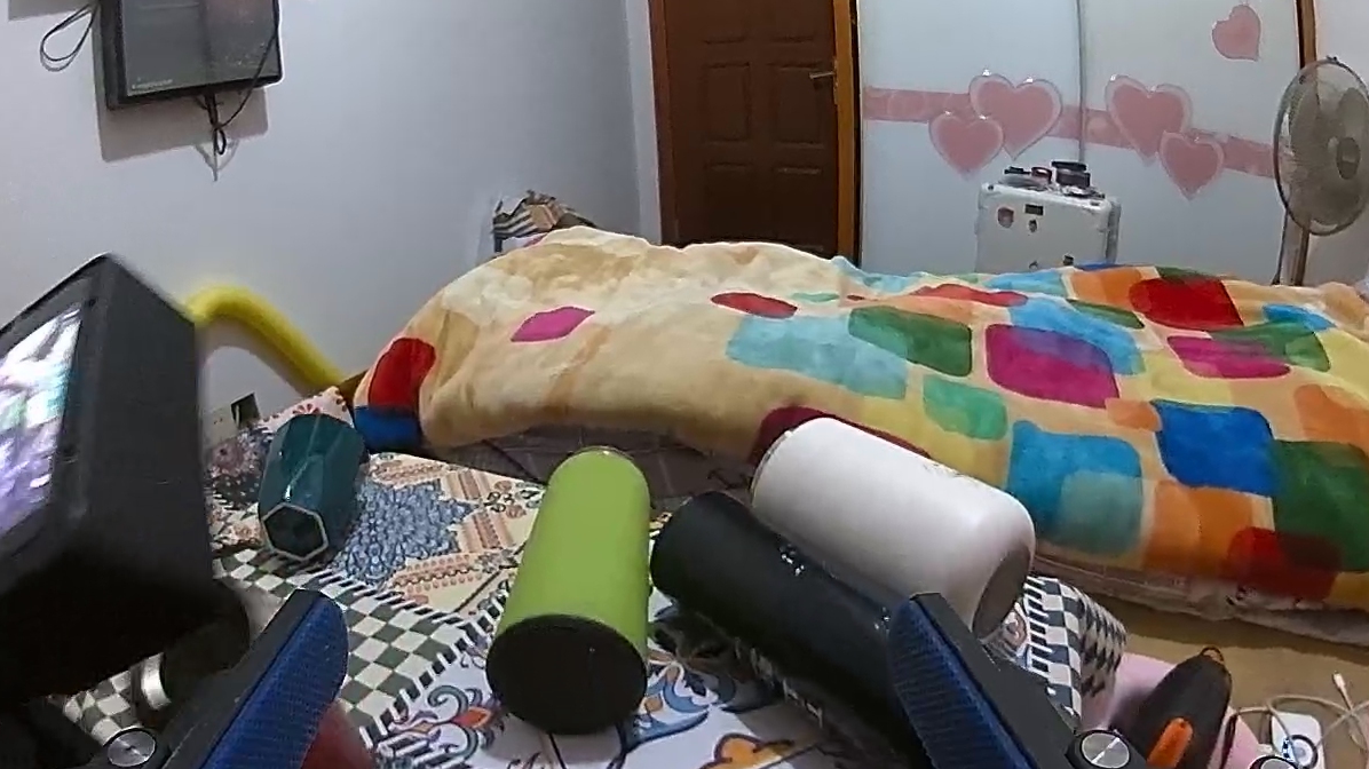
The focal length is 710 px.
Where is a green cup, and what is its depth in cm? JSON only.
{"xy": [567, 658], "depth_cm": 26.0}
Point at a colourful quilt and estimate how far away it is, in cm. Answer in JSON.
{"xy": [1191, 426], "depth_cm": 54.4}
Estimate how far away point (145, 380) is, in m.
0.100
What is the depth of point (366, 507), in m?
0.474
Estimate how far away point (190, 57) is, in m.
1.042
